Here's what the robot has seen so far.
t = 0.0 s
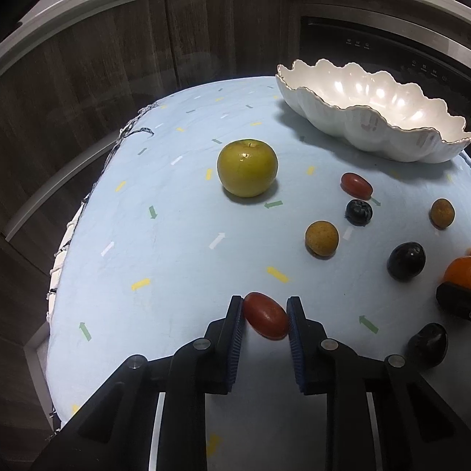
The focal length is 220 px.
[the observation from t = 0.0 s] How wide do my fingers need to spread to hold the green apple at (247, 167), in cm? 4.6 cm
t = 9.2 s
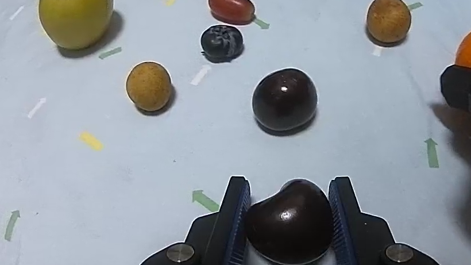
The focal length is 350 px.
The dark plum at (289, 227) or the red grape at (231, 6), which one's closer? the dark plum
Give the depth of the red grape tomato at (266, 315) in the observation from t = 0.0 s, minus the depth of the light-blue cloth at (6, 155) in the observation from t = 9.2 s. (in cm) -2.9 cm
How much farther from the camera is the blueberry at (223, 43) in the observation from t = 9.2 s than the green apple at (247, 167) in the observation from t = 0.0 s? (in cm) 2.5 cm
